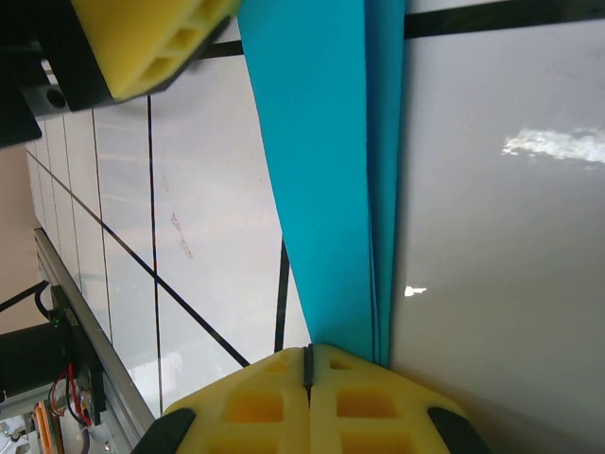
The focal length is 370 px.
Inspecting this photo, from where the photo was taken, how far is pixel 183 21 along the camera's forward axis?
0.09 meters

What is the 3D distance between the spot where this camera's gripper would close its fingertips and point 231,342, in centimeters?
5.1

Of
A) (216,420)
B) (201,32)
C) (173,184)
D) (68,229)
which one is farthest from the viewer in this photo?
(68,229)

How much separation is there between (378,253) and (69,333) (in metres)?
0.41

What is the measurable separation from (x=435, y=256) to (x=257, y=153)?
0.06m

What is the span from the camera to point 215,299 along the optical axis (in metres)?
0.14

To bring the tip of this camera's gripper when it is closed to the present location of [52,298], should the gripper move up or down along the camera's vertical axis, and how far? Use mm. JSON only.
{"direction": "down", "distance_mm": 51}

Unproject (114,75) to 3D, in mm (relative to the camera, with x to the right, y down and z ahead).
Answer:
(-49, -41, 97)

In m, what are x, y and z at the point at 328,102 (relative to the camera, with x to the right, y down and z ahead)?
(0.005, -0.026, 0.077)

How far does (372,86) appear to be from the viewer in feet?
0.23

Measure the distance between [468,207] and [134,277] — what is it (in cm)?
20.1

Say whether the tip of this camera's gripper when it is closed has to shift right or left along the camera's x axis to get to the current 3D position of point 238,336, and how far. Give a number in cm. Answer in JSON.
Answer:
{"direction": "left", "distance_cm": 2.4}

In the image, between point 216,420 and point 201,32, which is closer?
point 216,420

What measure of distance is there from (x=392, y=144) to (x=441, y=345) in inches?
1.54

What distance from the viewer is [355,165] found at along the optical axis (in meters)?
0.07

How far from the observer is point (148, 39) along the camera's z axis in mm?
90

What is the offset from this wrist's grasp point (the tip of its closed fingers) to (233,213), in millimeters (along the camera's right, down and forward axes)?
(-24, -40, 28)

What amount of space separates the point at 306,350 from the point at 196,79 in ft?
0.32

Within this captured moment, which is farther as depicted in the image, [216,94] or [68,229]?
[68,229]

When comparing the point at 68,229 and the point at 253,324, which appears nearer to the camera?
the point at 253,324

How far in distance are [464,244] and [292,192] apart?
4.2 cm

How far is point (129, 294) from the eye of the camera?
0.23m

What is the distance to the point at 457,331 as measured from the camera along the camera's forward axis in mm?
68

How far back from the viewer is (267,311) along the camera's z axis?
0.11 meters

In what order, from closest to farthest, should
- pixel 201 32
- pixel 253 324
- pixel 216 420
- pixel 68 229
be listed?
pixel 216 420
pixel 201 32
pixel 253 324
pixel 68 229

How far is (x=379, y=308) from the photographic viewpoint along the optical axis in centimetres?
7.8

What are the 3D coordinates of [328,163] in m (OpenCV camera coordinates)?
(0.006, -0.015, 0.080)
